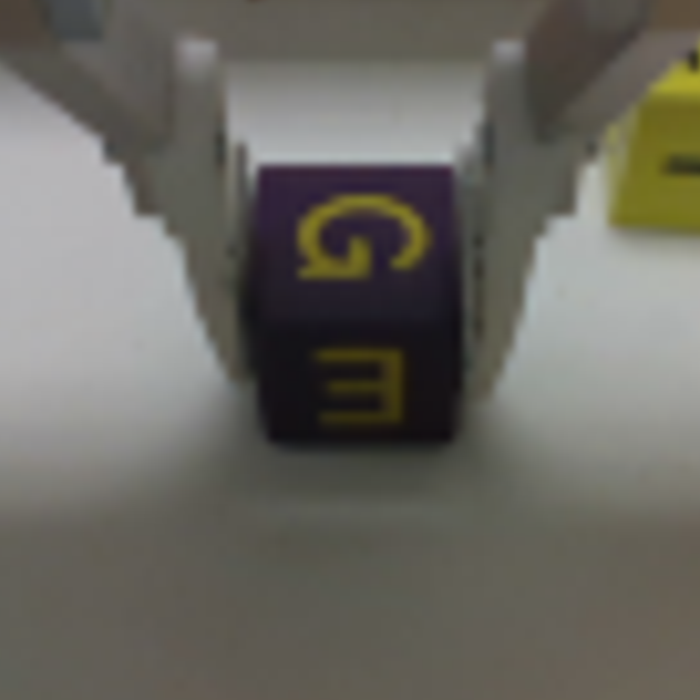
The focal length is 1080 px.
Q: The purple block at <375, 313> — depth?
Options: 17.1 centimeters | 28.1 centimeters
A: 17.1 centimeters
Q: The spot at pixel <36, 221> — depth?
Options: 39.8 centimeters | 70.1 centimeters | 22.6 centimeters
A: 22.6 centimeters
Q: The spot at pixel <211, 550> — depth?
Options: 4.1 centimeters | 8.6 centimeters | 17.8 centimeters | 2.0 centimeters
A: 17.8 centimeters
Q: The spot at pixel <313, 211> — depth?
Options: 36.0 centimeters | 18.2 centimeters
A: 18.2 centimeters
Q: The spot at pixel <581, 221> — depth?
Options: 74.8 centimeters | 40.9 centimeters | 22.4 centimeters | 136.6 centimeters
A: 22.4 centimeters
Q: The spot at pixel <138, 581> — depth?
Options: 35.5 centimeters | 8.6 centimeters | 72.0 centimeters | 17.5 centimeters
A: 17.5 centimeters
